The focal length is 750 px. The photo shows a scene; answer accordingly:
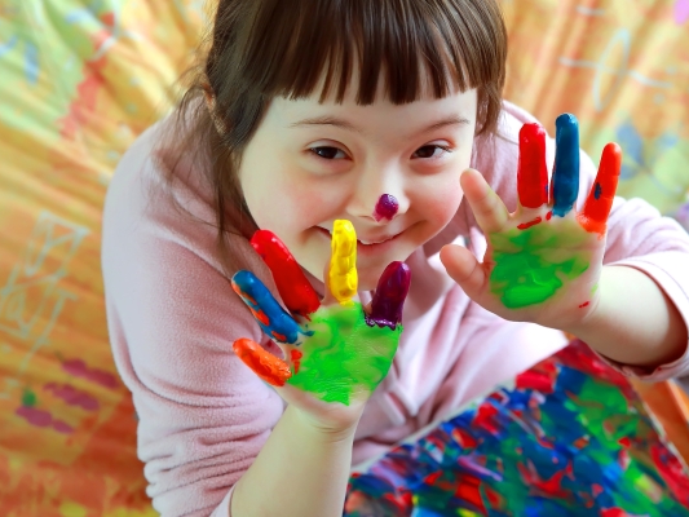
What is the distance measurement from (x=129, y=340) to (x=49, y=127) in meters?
0.49

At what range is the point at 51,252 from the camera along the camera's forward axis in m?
1.03

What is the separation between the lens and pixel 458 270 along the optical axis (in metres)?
0.56

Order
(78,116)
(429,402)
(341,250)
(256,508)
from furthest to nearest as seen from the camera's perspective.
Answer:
(78,116)
(429,402)
(256,508)
(341,250)

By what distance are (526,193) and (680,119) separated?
0.77 metres

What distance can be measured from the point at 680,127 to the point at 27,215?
3.22 ft

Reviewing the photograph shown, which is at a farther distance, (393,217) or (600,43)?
(600,43)

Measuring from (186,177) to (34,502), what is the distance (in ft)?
1.47

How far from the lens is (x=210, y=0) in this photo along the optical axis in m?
0.71

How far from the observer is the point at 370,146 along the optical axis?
0.53 m

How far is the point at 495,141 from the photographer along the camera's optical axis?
779mm

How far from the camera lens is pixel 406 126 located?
522mm

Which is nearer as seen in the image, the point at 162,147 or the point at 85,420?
the point at 162,147

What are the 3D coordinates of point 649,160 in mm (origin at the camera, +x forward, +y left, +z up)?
(1135, -472, 151)

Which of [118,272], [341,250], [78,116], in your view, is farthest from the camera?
[78,116]

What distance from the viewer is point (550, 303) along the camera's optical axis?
0.60 m

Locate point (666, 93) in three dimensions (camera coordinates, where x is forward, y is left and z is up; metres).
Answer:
(1.18, -0.52, 0.27)

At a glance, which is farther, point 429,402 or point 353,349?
point 429,402

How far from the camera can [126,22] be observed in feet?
3.84

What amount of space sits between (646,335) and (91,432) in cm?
66

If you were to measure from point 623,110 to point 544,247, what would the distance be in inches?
28.1

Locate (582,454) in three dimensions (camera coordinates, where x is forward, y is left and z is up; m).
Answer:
(0.85, -0.27, -0.23)

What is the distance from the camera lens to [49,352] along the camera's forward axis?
983 mm
